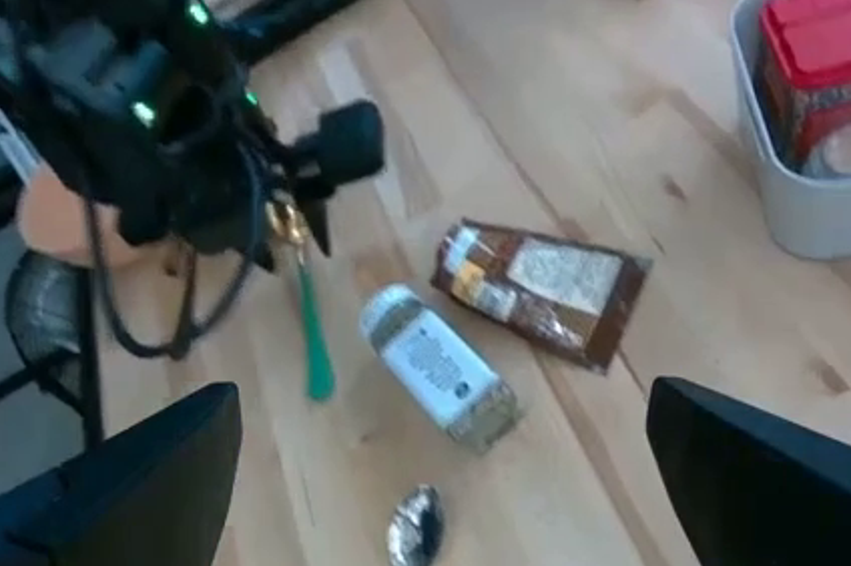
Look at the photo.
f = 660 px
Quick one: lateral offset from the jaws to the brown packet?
Right: 3.4 in
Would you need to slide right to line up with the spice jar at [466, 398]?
Yep
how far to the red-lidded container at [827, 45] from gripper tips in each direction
Right: 7.9 in, then up: 2.5 in, then forward: 9.7 in
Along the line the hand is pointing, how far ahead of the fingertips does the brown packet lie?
11.3 in
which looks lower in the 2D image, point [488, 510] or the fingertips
Point [488, 510]
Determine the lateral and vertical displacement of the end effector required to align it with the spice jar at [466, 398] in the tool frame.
Right: 1.0 in, then down: 4.6 in
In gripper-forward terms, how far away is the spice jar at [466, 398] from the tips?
8.6 in
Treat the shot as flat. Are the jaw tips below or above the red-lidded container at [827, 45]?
Below
